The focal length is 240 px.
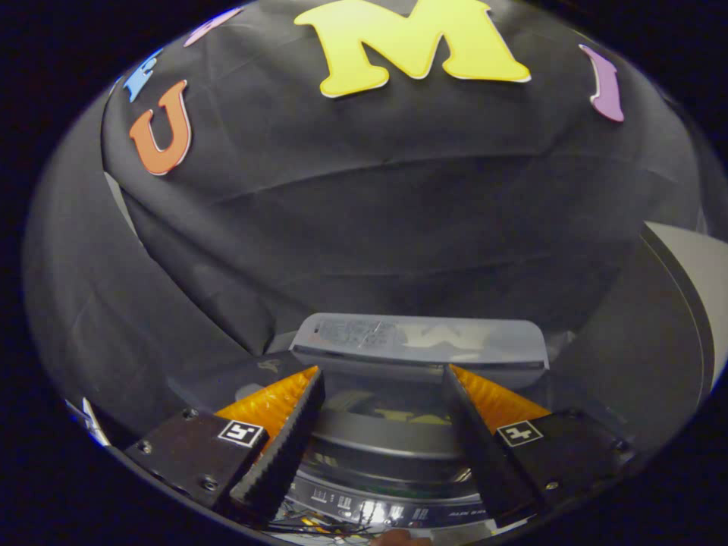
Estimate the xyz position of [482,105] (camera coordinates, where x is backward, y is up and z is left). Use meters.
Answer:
(-0.288, 0.345, -0.197)

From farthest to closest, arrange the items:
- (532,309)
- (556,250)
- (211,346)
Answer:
(211,346) → (532,309) → (556,250)

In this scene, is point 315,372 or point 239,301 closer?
point 315,372

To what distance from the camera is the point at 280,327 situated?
97.6 centimetres

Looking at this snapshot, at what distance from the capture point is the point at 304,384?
12.5cm

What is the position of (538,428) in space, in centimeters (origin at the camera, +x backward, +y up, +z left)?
(-5.6, -7.0, -6.6)

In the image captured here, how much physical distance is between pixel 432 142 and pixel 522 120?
0.19 meters

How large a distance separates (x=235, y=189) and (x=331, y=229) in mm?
279

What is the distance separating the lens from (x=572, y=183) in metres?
0.34

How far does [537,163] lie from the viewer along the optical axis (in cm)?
34.5

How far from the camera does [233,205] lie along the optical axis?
1.799ft

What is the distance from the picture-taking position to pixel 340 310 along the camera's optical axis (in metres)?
0.82

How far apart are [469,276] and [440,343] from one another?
0.41m

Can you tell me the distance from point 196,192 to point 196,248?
251 millimetres

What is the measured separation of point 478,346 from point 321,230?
456 mm

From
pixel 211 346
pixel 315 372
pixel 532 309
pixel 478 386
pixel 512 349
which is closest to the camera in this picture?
pixel 478 386

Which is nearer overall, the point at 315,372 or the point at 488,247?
the point at 315,372

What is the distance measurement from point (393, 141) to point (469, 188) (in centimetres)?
18.5

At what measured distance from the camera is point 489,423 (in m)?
0.07

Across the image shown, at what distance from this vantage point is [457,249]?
21.76 inches

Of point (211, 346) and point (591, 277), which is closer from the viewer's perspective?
point (591, 277)

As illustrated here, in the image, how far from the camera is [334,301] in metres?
0.79

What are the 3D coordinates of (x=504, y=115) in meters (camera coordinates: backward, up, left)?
(-0.291, 0.332, -0.242)
